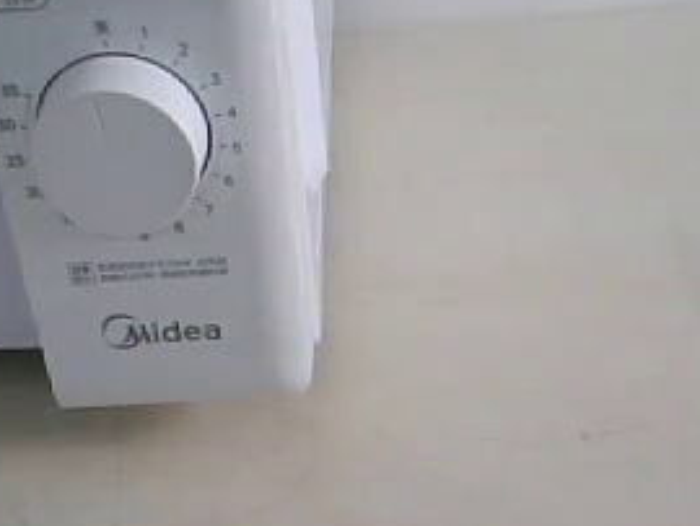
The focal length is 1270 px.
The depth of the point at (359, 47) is 65.3 centimeters.
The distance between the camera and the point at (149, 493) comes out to 38.6 centimeters.
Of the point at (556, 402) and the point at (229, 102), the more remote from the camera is the point at (556, 402).
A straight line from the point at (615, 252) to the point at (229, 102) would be 20.0 centimeters long.
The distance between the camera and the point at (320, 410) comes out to 41.4 centimeters.
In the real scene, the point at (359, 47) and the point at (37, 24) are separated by 34.5 centimeters, point to point.
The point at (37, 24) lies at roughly 32.2 centimeters from the camera.
